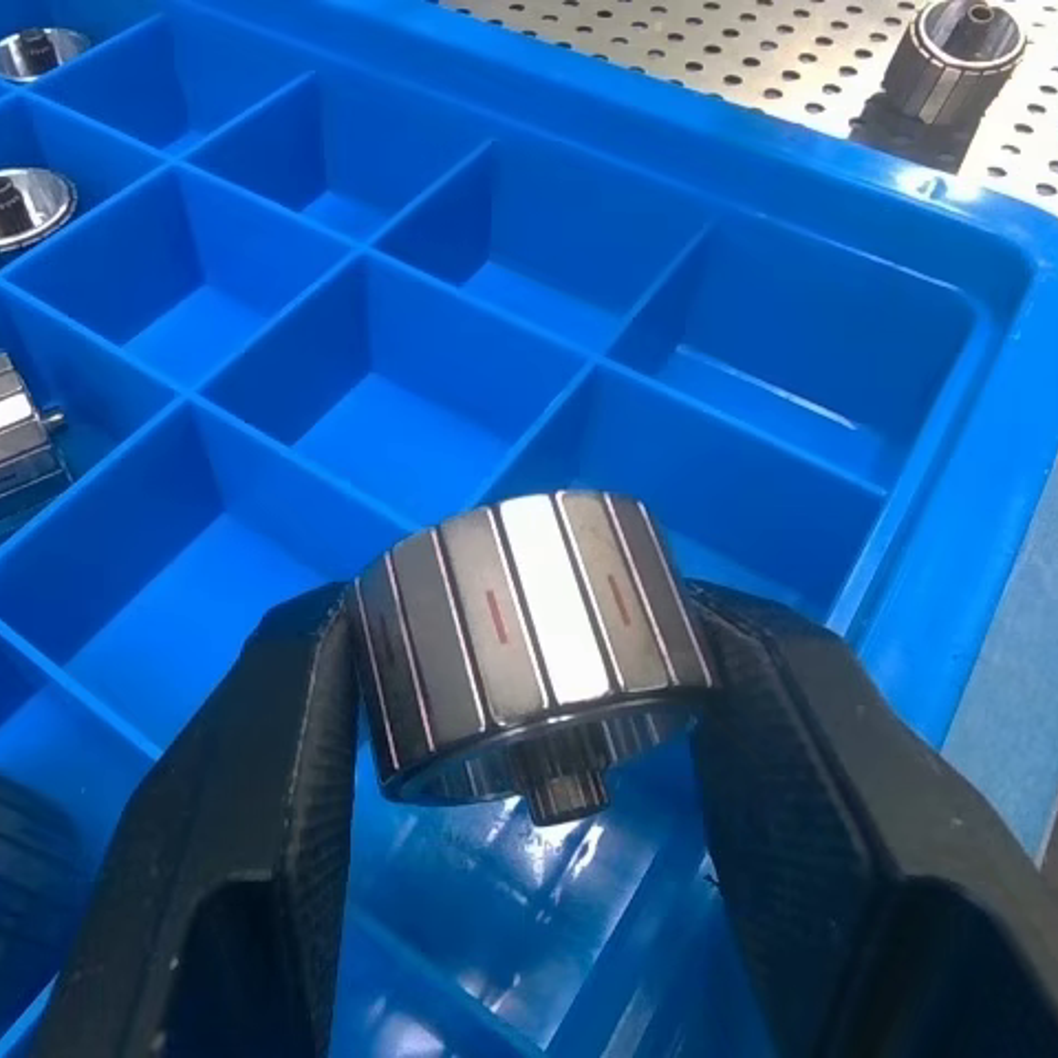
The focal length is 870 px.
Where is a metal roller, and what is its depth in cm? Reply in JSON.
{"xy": [532, 644], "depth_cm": 8.1}
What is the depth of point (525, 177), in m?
0.20
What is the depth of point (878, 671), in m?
0.11
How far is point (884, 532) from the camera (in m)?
0.13
